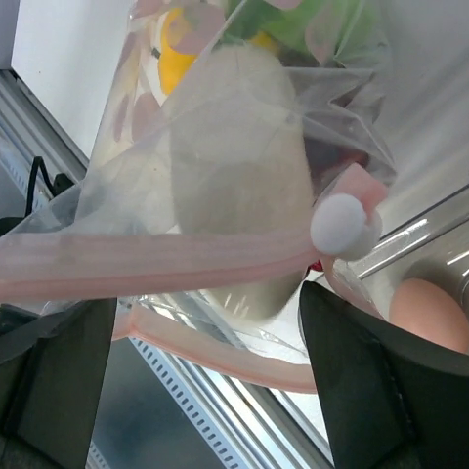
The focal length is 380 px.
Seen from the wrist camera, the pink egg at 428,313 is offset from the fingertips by 142 millimeters to the right.
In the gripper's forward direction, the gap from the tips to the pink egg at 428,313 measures 39 millimeters.
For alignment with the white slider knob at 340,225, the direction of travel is right.
